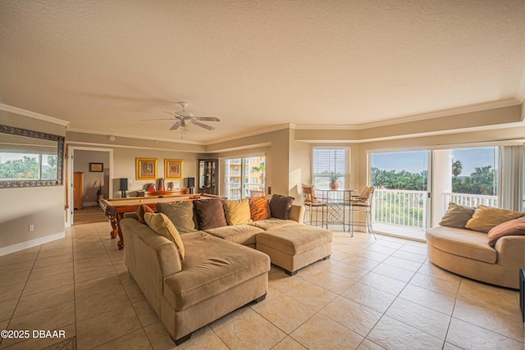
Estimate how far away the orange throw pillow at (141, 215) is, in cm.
279.1
